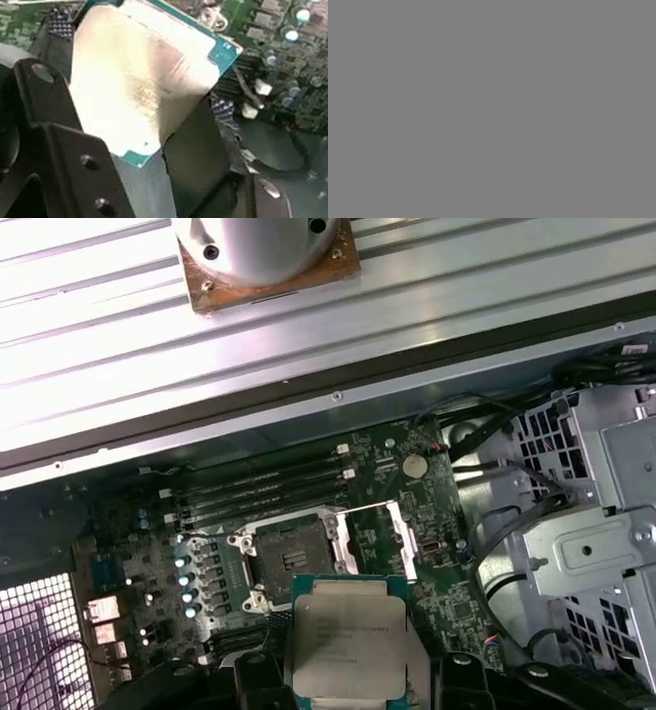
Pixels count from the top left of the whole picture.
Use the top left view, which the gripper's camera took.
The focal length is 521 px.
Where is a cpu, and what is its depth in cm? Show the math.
Pixel: (138, 75)
Edge pixels: (73, 38), (192, 109)
Size in pixels = sqrt((192 - 73)^2 + (109 - 38)^2) = 139 px
Real size: about 4.1 cm
Depth = focal length * real size / size in pixels = 521 * 4.1 / 139 = 15.4 cm
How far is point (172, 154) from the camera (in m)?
0.15
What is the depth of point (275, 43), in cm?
34.1
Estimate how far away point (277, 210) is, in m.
0.11
